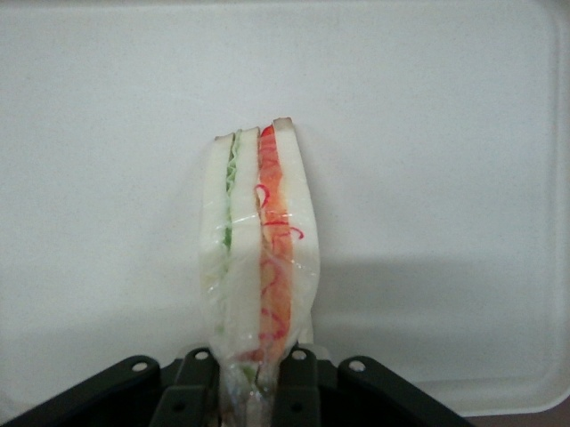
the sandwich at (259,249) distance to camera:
13 cm
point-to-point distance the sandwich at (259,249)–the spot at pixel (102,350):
15 cm
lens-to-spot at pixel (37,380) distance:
21 cm
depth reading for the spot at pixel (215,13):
20 cm
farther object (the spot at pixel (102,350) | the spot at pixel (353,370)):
The spot at pixel (102,350)
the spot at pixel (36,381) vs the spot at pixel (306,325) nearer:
The spot at pixel (306,325)
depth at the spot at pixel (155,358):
21 cm
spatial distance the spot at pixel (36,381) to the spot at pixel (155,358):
7 cm
